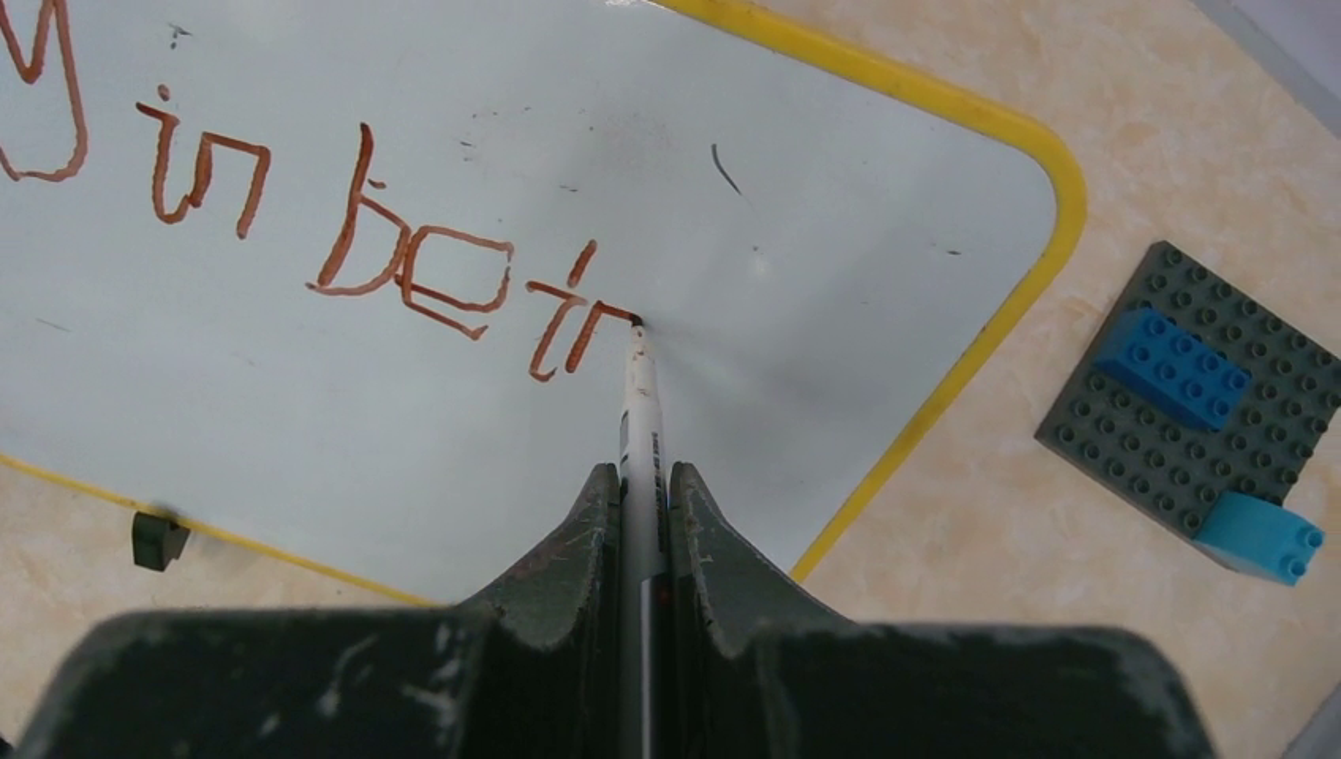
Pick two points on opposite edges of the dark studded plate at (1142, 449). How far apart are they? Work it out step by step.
True size ≈ 12.6 cm
Edges: (1133, 503), (1261, 305)
Apparent size = sqrt((1261 - 1133)^2 + (503 - 305)^2) = 236 px
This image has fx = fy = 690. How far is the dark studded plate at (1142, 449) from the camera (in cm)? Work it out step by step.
Depth = focal length * true size / apparent size = 690 * 12.6 / 236 = 36.8 cm
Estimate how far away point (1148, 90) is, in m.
0.378
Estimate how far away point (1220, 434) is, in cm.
35.7
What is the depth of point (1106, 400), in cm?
35.7
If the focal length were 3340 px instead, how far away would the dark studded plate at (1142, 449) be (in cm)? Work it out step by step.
Depth = focal length * true size / apparent size = 3340 * 12.6 / 236 = 178.3 cm
